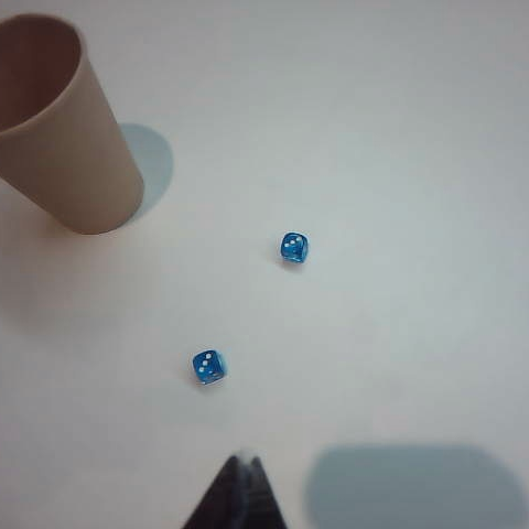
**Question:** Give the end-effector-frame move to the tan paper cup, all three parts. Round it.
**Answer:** left by 5 in; up by 1 in; forward by 8 in

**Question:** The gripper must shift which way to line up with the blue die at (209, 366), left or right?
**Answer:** left

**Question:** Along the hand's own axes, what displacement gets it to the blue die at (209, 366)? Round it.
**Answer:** left by 1 in; down by 3 in; forward by 4 in

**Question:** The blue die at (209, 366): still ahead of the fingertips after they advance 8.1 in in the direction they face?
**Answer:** no

